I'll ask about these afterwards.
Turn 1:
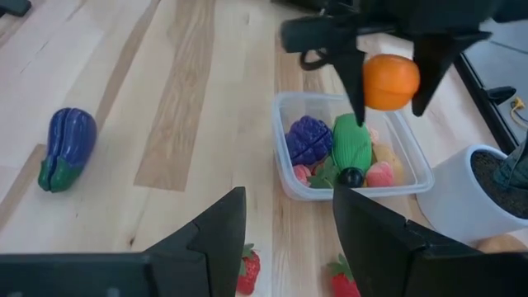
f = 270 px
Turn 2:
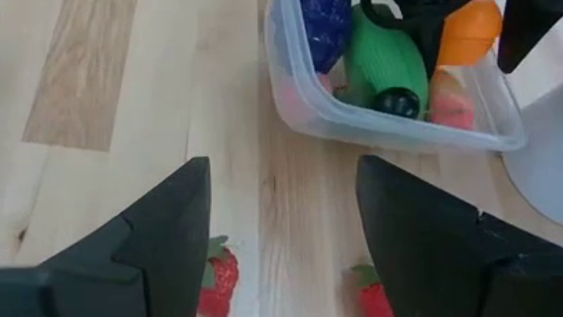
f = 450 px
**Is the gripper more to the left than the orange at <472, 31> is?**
yes

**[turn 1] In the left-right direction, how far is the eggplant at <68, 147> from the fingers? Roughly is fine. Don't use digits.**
left by seventeen centimetres

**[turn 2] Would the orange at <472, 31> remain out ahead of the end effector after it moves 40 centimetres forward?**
no

